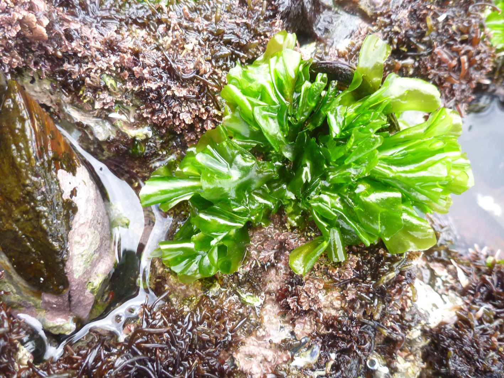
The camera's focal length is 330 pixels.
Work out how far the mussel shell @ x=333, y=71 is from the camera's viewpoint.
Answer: about 20.5 centimetres
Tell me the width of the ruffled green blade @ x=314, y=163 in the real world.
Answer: about 19.1 centimetres
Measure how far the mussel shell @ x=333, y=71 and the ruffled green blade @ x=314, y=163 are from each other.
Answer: about 5.9 centimetres
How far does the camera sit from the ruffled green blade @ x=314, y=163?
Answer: about 19.5 centimetres
